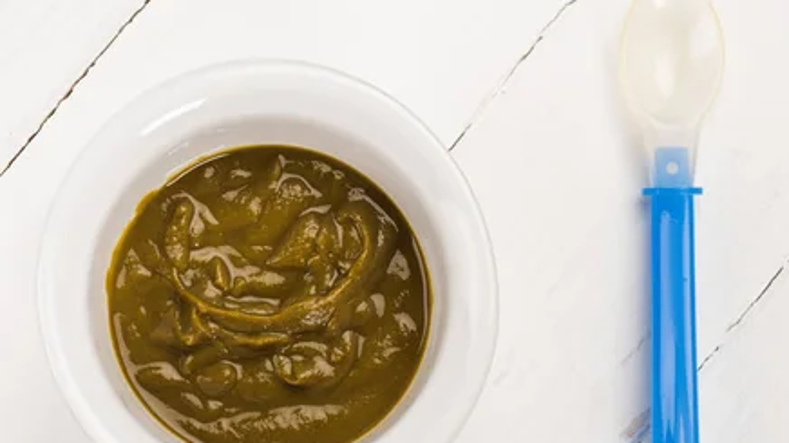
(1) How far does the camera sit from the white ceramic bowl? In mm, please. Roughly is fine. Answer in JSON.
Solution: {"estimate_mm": 402}
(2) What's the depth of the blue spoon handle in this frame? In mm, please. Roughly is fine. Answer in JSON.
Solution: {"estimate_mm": 447}
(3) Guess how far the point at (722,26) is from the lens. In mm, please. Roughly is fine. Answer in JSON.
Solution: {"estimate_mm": 460}
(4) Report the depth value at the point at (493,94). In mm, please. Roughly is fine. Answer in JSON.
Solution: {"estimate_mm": 454}
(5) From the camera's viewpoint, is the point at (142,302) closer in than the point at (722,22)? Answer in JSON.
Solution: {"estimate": true}
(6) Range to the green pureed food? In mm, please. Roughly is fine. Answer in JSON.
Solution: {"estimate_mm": 401}
